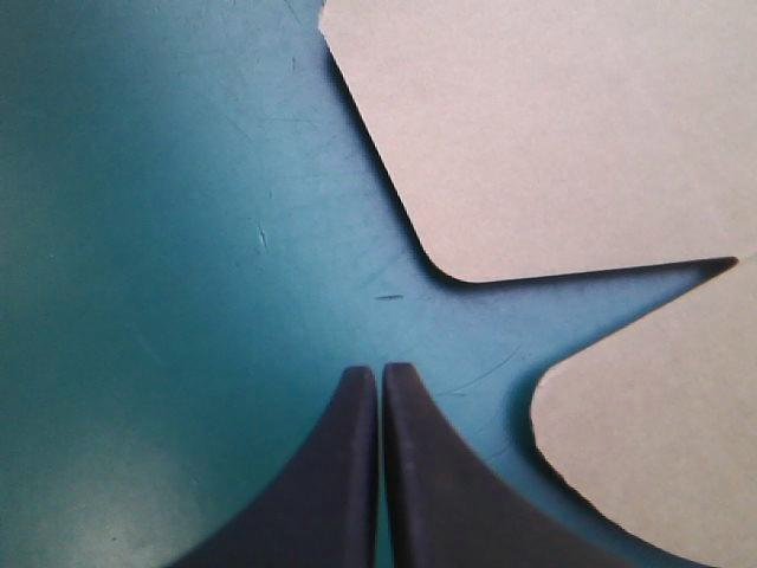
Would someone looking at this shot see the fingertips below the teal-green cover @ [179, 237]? yes
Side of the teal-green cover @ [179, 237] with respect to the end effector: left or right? left
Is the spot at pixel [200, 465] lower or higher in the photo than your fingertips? lower
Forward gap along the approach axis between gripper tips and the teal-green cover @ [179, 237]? about 0.102m
